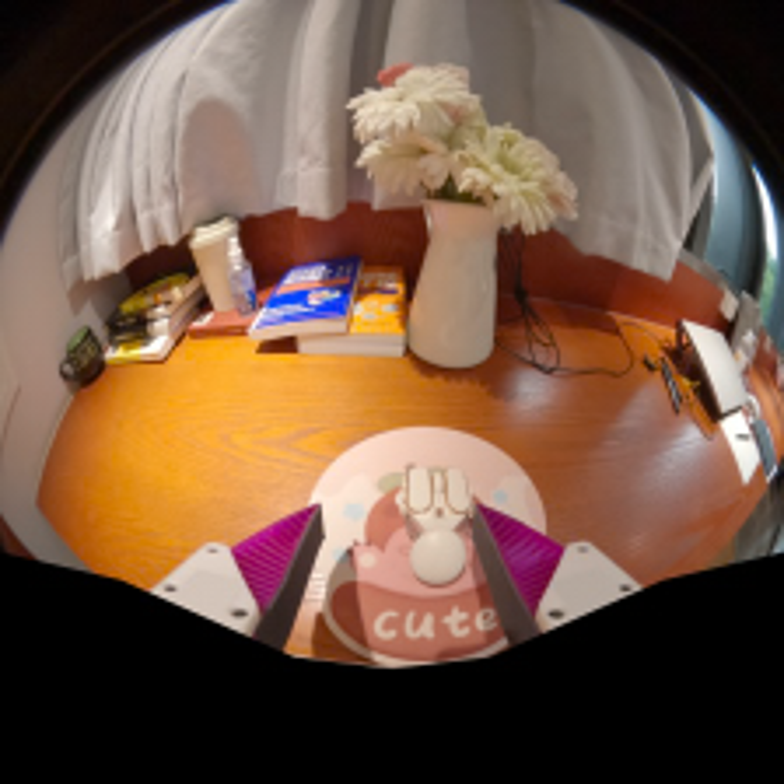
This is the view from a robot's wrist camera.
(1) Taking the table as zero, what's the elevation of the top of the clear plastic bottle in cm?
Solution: 15.2 centimetres
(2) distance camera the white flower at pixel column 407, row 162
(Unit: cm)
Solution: 23.0 centimetres
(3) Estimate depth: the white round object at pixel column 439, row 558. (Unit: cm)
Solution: 21.4 centimetres
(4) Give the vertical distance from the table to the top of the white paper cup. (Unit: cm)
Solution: 18.3 centimetres
